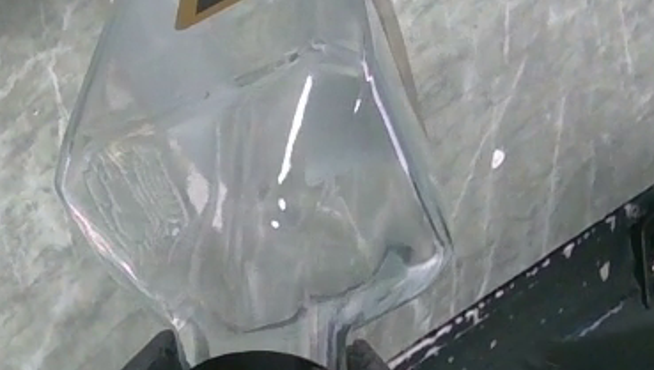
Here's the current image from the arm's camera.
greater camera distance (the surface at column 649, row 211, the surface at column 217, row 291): surface at column 649, row 211
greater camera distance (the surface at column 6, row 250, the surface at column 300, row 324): surface at column 6, row 250
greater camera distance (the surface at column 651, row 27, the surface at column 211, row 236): surface at column 651, row 27
